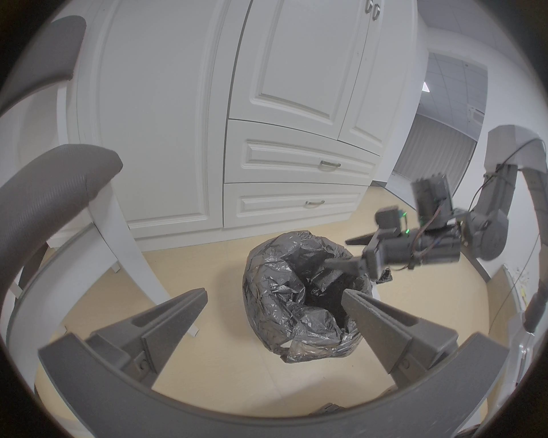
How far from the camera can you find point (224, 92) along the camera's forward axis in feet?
0.895

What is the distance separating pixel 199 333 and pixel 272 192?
0.499m

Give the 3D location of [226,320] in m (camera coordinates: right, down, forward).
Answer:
(-0.134, 0.288, 0.358)

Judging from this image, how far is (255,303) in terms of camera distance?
0.210 m

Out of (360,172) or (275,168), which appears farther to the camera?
(360,172)

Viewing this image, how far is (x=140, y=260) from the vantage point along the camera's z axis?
0.397 feet

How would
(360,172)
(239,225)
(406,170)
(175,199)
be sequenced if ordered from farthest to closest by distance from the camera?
1. (406,170)
2. (360,172)
3. (239,225)
4. (175,199)

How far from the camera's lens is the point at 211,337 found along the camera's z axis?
0.310 m

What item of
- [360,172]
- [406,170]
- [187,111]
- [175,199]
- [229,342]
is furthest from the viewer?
[406,170]

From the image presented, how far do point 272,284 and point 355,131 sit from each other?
62.8 cm

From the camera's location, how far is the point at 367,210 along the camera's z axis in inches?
44.85

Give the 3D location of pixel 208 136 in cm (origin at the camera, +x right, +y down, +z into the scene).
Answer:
(-16.5, -21.1, 32.6)

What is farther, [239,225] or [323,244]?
[239,225]

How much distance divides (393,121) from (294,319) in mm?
928

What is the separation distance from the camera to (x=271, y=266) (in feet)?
0.829

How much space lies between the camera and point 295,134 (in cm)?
41.6

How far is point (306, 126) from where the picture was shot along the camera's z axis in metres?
0.413

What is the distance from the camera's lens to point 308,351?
15.9cm

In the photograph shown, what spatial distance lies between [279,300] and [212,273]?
338 millimetres

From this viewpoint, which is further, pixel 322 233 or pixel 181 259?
pixel 322 233

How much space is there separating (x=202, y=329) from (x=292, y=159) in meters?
0.583

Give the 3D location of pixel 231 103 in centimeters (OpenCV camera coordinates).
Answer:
(-10.5, -28.4, 29.7)

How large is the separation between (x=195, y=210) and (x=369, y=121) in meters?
0.764
